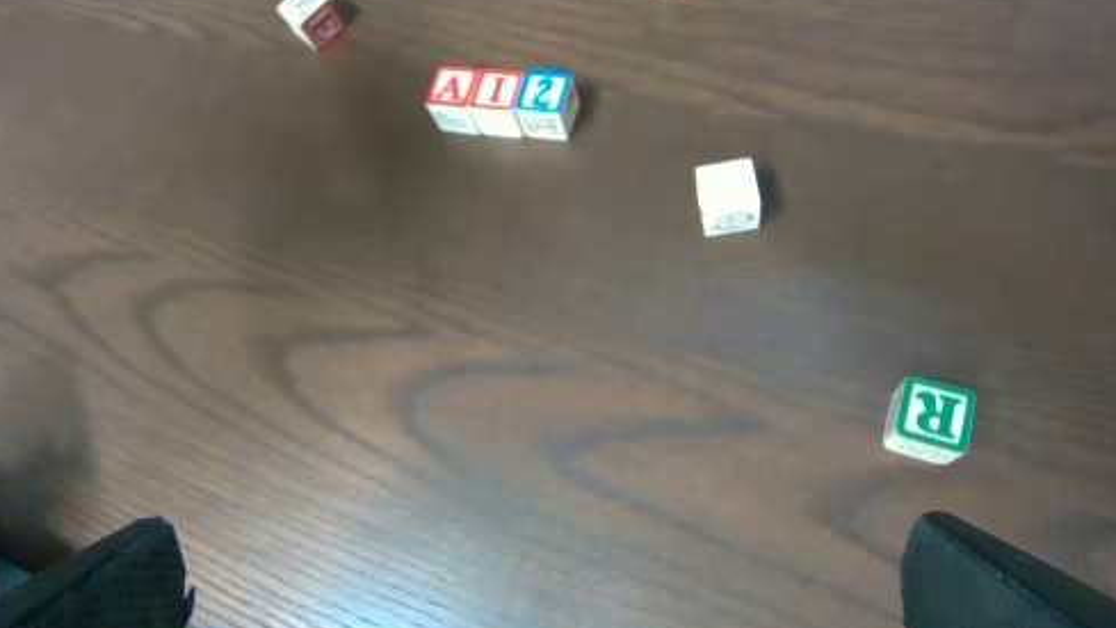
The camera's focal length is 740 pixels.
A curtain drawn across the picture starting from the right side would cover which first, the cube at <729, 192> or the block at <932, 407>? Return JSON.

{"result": "the block"}

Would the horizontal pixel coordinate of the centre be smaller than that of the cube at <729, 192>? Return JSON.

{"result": "yes"}

